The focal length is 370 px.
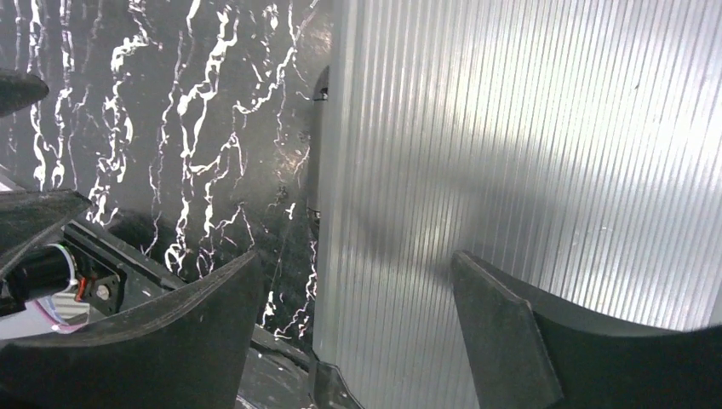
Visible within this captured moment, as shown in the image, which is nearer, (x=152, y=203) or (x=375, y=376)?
(x=375, y=376)

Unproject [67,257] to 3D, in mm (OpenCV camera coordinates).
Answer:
(-375, 63, 465)

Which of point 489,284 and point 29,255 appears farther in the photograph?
point 29,255

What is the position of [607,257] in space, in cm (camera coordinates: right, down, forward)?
(10.8, 2.2, 16.0)

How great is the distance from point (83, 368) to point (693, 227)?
19.8 cm

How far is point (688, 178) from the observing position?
14.4cm

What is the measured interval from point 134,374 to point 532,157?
0.535 feet

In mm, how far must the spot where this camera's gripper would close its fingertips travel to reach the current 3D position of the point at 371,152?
67

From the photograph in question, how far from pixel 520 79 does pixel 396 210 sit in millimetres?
85

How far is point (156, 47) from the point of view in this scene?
373 mm

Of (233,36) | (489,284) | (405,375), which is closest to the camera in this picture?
(489,284)

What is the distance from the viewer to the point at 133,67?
15.37 inches

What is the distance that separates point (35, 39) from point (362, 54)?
19.40 inches

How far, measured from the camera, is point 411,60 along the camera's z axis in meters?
0.18

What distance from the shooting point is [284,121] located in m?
0.33

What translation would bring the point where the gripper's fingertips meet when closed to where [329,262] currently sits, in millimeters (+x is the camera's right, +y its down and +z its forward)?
(-17, 13, 65)

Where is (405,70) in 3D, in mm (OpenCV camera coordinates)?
(22, -68, 181)

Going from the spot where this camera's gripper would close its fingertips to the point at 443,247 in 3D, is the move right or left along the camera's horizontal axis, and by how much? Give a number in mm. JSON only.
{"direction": "right", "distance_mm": 43}

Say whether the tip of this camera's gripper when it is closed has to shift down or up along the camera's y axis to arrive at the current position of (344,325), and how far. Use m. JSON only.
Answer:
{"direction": "down", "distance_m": 0.050}

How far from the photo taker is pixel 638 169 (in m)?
0.15

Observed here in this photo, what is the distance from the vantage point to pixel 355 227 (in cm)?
20.5

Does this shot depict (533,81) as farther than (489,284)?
Yes

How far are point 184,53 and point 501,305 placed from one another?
383 millimetres

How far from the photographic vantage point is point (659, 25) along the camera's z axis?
141 mm

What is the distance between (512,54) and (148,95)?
373mm

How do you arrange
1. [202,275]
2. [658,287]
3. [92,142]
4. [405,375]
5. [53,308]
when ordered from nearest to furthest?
[658,287] < [405,375] < [202,275] < [92,142] < [53,308]

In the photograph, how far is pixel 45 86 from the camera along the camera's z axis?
0.677 ft
